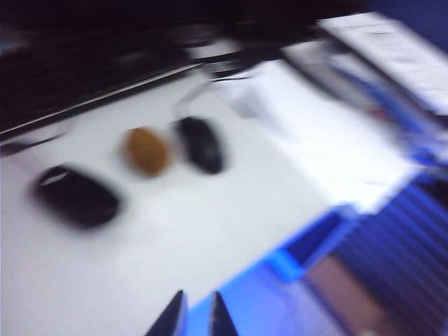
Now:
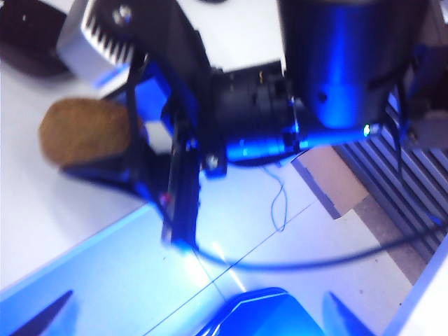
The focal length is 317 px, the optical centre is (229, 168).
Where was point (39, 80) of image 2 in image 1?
[78, 228]
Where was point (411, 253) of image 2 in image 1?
out of view
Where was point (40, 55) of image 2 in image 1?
[84, 213]
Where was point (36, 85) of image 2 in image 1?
[76, 232]
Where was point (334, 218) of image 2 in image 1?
out of view
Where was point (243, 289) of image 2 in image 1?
out of view
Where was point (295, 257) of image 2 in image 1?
out of view
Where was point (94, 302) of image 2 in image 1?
out of view
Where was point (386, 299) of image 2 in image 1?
out of view
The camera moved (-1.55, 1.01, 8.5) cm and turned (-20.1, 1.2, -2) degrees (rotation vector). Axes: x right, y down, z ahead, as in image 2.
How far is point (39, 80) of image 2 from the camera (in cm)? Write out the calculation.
In image 1: (78, 228)
Lens distortion: small
With the camera's turn undone = (78, 228) rotated by (20.1, -1.2, 2) degrees = (70, 110)
Disparity in x = 70 - 39 = 31 px
Pixels from centre = 70 - 229 = -159 px
Depth = (focal length * move right - pixels from centre * move ahead) / disparity = (317 * (-1.55) - (-159) * 8.5) / 31 = (-491.35 - (-1351.5)) / 31 = 860.15 / 31 = 27.7 cm
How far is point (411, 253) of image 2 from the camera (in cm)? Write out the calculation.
In image 1: out of view, so can't triangulate
Depth: about 124.9 cm
